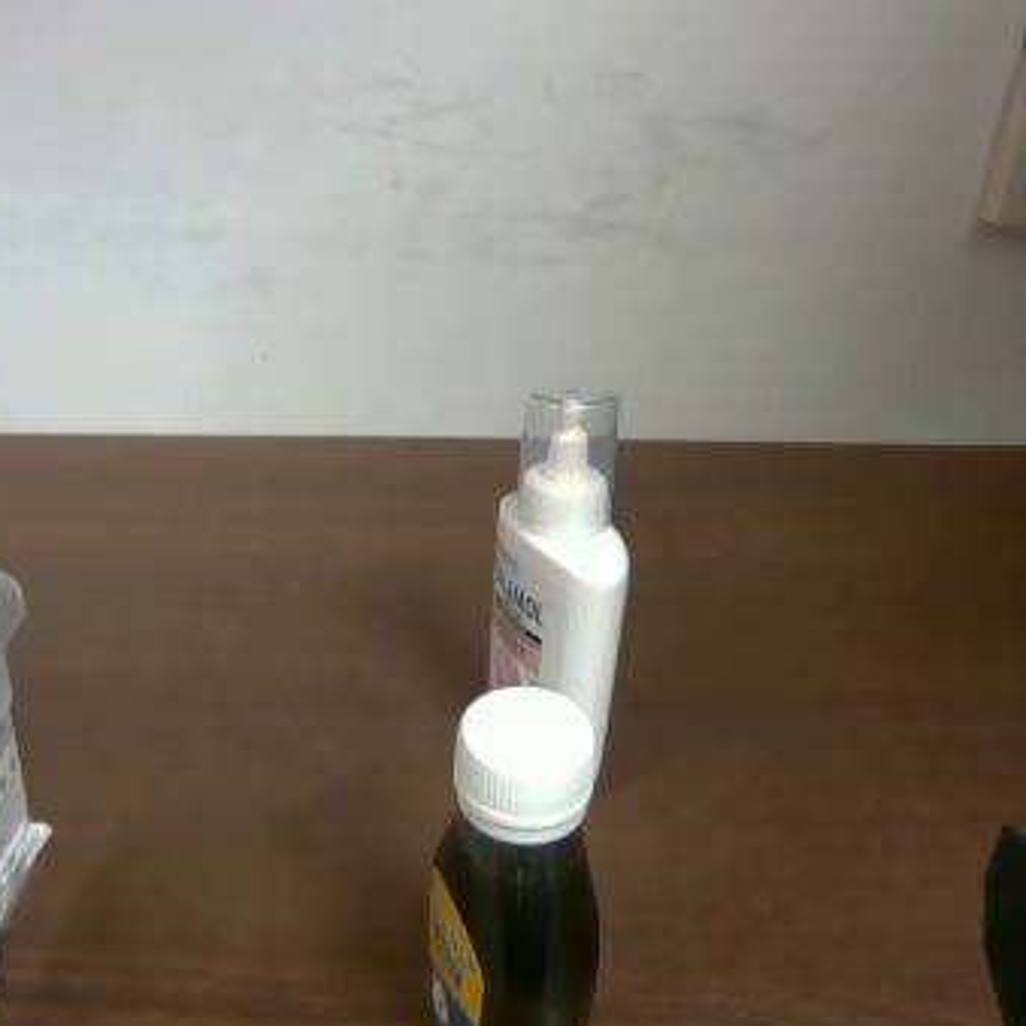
Relative to the camera, the white cap at pixel column 528, row 755 sits at a depth of 20.2 centimeters.
A gripper closing on the white cap at pixel column 528, row 755 needs an opening of about 3.0 centimeters.
